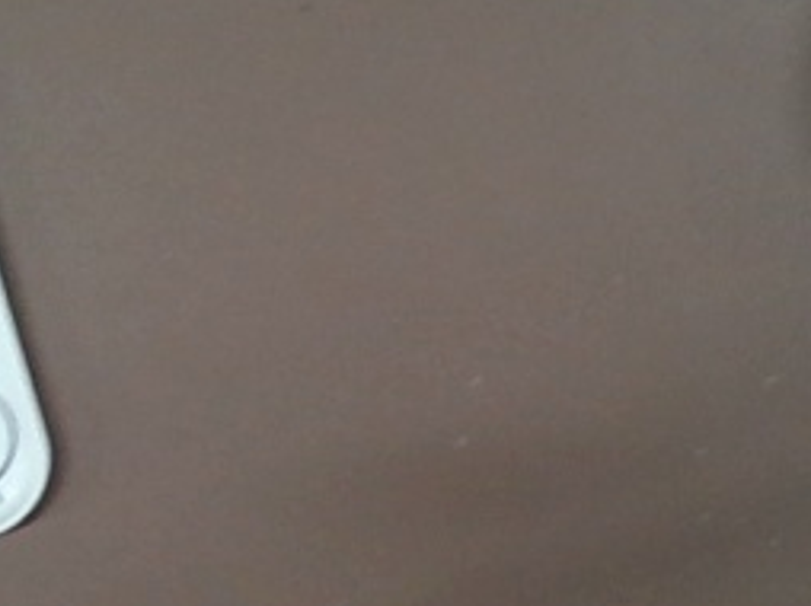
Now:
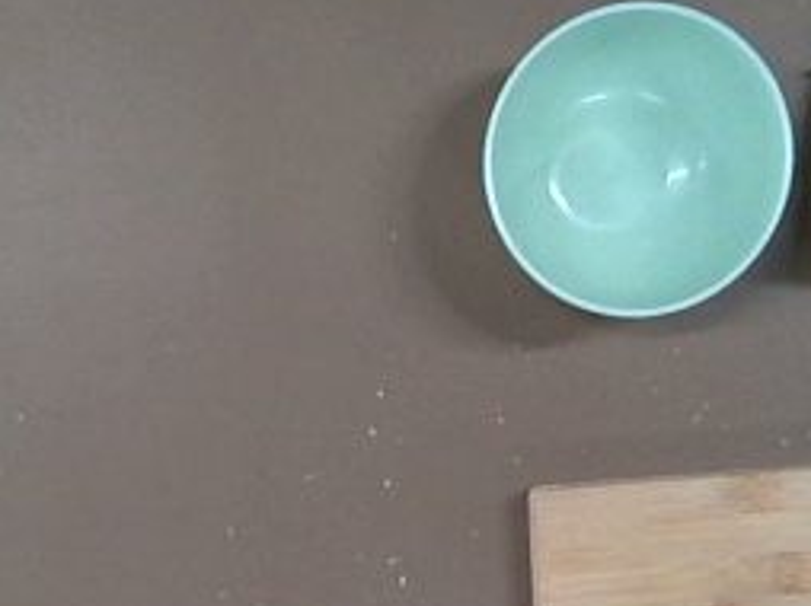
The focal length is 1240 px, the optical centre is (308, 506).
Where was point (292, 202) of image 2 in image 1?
[715, 106]
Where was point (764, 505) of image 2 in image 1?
out of view
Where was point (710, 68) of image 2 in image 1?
out of view
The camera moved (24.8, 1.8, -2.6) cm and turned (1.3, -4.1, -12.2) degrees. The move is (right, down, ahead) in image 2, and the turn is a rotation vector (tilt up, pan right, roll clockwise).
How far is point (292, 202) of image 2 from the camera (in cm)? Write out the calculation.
In image 1: (715, 106)
Lens distortion: small
Without the rotation = (715, 106) rotated by (-1.3, 4.1, 12.2) degrees = (887, 232)
Disparity in x = 887 - 292 = 595 px
Pixels from centre = 887 - 308 = 579 px
Depth = (focal length * move right - pixels from centre * move ahead) / disparity = (1240 * 24.8 - 579 * (-2.6)) / 595 = (30752 - (-1505.4)) / 595 = 32257.4 / 595 = 54.2 cm
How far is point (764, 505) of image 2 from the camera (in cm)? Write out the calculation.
In image 1: out of view, so can't triangulate
Depth by eye ≈ 53.7 cm
